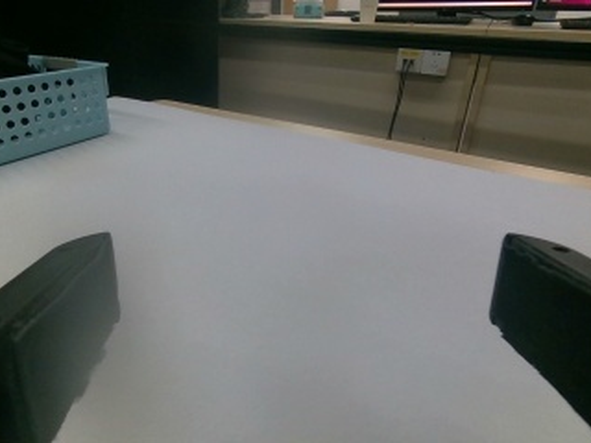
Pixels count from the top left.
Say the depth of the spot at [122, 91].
I'd estimate 1.141 m.
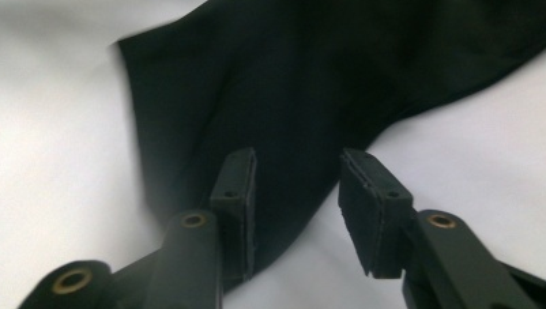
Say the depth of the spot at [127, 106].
I'd estimate 0.178 m.
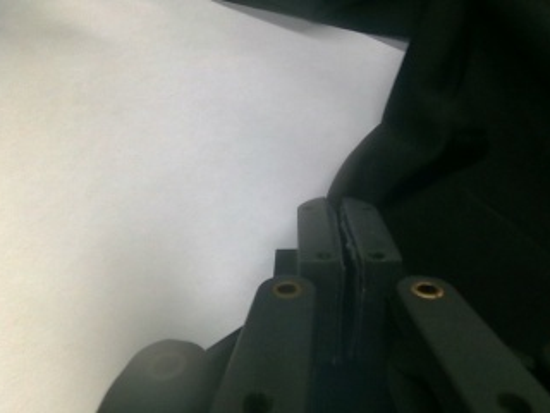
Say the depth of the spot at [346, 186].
I'd estimate 0.103 m.
